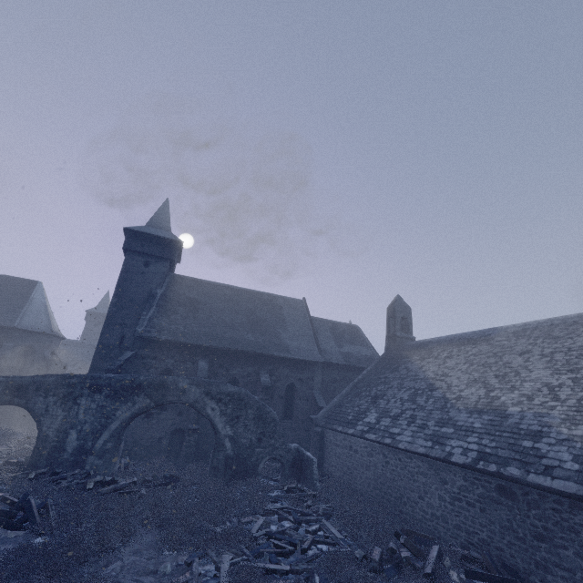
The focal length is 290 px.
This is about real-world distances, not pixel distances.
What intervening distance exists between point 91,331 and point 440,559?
59.0m

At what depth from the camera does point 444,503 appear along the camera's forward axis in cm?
1031

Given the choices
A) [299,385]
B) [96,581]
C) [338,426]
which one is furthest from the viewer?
[299,385]

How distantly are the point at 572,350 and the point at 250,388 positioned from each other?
17.1m

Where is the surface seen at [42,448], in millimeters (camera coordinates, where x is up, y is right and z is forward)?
(-6814, -10804, 12641)

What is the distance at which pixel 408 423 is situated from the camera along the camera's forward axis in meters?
13.6

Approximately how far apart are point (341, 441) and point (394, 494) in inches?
184

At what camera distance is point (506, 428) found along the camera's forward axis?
998 centimetres

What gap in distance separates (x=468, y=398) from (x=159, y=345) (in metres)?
17.5

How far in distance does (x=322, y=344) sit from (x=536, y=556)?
17.8 meters

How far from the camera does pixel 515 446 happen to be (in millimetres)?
9203

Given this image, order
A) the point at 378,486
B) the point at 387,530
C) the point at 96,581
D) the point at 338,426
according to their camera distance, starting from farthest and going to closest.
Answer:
the point at 338,426, the point at 378,486, the point at 387,530, the point at 96,581

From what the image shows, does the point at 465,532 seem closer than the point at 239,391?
Yes

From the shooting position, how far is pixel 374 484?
539 inches

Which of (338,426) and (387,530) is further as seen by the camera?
(338,426)

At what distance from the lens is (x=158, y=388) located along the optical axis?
14.6m

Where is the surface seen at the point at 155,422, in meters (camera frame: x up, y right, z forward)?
(-7.95, -8.29, 17.73)

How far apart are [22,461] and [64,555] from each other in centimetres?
943

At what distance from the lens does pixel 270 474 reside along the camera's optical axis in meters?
16.5

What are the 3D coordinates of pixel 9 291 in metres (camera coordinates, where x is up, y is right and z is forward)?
(-0.04, -24.32, 25.14)

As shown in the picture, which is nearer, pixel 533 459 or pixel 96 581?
pixel 96 581

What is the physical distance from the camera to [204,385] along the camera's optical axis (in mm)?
15305

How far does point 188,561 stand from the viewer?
764cm
